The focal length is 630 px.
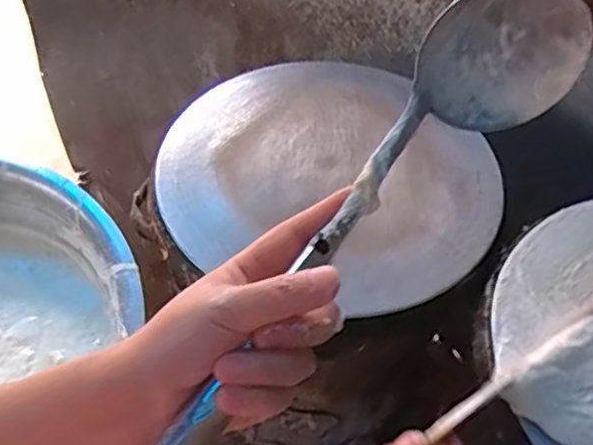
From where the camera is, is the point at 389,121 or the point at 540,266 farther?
the point at 389,121

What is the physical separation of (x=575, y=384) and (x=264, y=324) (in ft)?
1.136

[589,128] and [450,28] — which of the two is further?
[589,128]

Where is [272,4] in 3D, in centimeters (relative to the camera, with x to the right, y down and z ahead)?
(-3.8, -34.4, 99.6)

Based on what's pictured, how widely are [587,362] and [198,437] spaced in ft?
1.242

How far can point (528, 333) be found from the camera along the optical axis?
0.583 m

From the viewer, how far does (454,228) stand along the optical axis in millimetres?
669

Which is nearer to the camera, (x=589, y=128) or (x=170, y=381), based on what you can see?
(x=170, y=381)

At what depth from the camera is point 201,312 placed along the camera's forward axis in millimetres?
288

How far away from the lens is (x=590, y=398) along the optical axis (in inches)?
20.60

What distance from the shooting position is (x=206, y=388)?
0.953 ft

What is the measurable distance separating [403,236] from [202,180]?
225mm

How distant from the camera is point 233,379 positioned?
0.283 meters

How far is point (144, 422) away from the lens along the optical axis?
0.292 metres

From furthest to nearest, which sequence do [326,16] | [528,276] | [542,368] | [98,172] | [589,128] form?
[98,172] > [326,16] > [589,128] > [528,276] > [542,368]

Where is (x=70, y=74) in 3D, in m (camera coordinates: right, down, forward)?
(-0.388, -0.253, 1.058)

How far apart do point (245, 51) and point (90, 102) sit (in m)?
0.295

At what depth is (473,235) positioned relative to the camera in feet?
2.180

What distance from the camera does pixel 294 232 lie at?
0.330 meters

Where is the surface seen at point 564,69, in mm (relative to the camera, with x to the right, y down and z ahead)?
(152, -87, 371)

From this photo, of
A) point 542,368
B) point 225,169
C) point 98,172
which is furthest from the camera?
point 98,172

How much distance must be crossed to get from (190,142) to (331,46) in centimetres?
38.6

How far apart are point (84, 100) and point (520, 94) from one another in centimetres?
89.0
